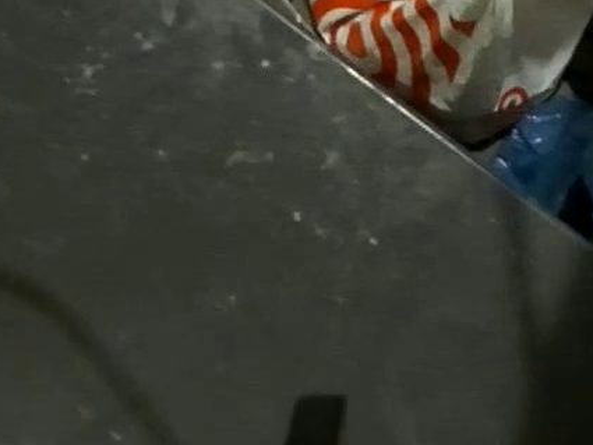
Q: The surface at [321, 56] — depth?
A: 328 mm
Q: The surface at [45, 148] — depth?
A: 342 mm
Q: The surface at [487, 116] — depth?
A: 1148 mm
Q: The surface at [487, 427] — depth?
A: 320 mm
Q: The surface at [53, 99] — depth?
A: 342 mm
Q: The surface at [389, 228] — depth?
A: 324 mm
